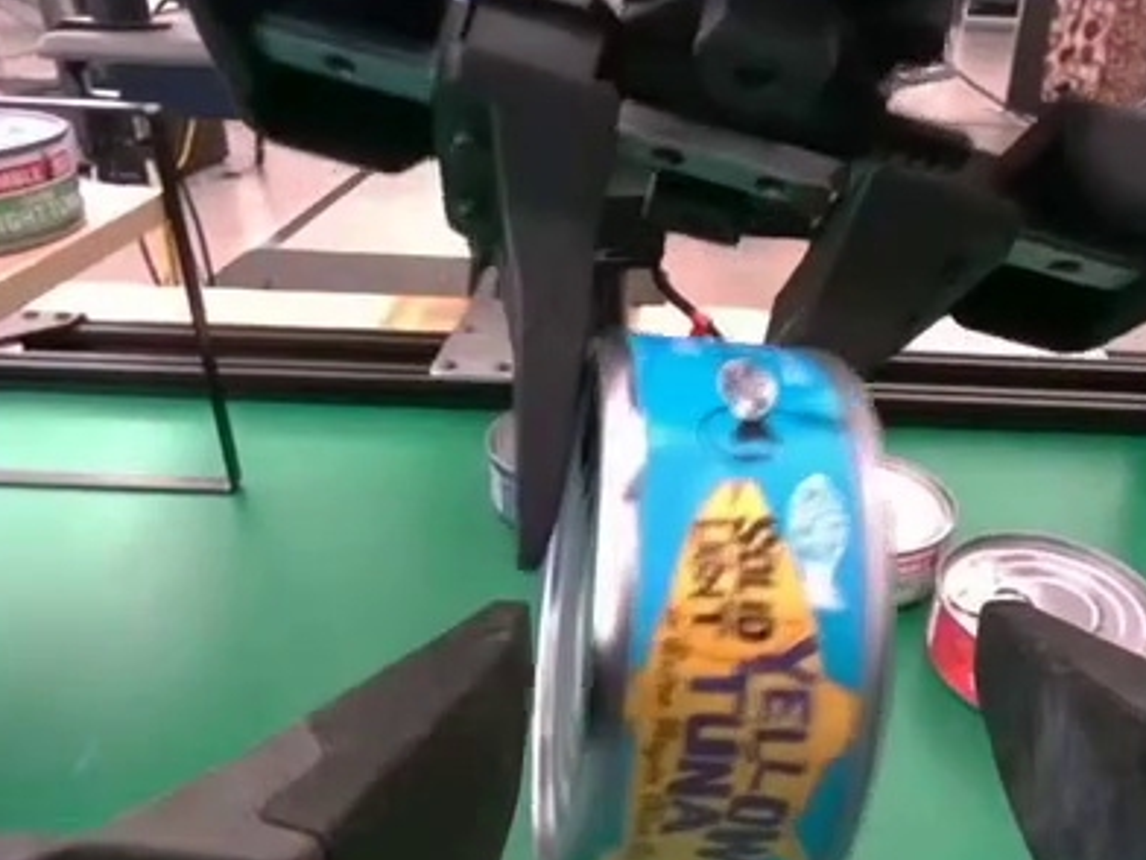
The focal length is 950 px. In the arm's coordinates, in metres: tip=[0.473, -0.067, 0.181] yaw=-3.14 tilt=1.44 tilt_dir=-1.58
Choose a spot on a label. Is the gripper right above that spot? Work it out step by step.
Label: at (738, 627)
Where the gripper would land: (759, 639)
Gap right in the image ≈ -0.003 m
Gap up in the image ≈ -0.003 m
Image right, in the arm's axes = (cos(yaw), sin(yaw)) = (cos(-3.14), sin(-3.14)) = (-1.000, -0.002)
Image up, in the arm's axes = (-sin(yaw), cos(yaw)) = (0.002, -1.000)
Move = gap right × image right + gap up × image up = -0.003 × (-1.000, -0.002) + (-0.003) × (0.002, -1.000) = (0.003, 0.003) m
Target = tip + move = (0.473, -0.067) + (0.003, 0.003) = (0.476, -0.064) m
Length of the move = √(0.003² + 0.003²) = 0.004 m
Lined up (within 0.02 m)? 0.004 < 0.02, so yes
